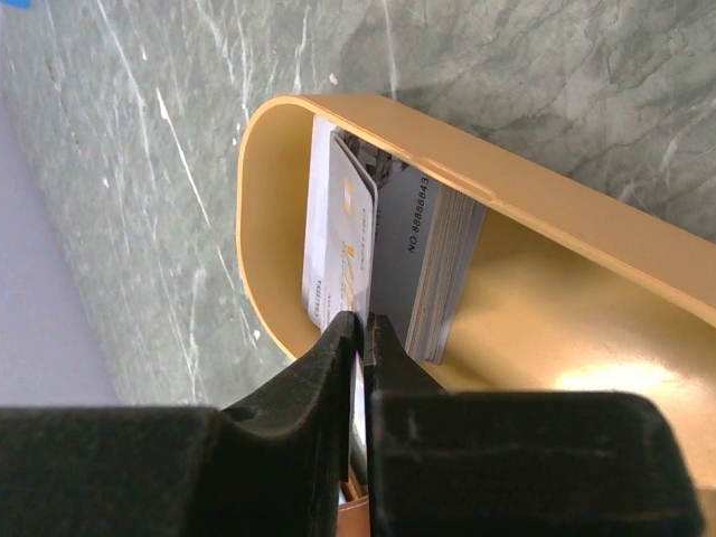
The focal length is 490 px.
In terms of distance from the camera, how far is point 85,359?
2.393 ft

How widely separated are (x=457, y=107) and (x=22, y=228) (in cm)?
76.8

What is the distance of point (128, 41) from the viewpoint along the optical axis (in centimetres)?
34.3

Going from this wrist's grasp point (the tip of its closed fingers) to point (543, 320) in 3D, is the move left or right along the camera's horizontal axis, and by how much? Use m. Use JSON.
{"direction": "right", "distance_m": 0.057}

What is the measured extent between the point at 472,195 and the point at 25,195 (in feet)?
2.681

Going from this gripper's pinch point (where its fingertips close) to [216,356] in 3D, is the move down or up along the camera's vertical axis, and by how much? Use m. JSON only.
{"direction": "down", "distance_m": 0.050}

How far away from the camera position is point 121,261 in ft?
1.662

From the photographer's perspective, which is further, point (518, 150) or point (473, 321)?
point (473, 321)

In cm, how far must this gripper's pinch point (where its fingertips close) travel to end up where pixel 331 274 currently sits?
3.8

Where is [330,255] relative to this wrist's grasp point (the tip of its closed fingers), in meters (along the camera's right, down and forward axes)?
(-0.012, -0.023, 0.029)

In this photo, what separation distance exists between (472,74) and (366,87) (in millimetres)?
49

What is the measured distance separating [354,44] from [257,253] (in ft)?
0.302

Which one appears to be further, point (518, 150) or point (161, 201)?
point (161, 201)

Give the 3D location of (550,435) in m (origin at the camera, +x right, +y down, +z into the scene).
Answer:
(0.013, 0.011, 0.033)

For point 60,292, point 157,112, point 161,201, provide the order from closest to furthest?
point 157,112 < point 161,201 < point 60,292

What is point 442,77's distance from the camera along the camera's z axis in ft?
0.526

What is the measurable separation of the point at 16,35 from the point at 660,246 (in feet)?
2.290

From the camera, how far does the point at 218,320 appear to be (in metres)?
0.359

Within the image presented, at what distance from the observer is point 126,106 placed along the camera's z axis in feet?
1.235

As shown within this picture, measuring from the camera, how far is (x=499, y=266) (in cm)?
15.9

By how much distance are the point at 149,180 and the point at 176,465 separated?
39.2 centimetres

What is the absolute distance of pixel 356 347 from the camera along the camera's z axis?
0.412 ft

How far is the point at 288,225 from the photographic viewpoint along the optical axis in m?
0.209

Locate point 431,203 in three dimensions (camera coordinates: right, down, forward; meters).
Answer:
(0.021, -0.019, 0.140)

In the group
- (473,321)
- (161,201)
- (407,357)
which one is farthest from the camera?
(161,201)

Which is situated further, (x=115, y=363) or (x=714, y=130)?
(x=115, y=363)

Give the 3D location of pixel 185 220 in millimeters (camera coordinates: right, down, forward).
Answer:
(-124, -34, 355)
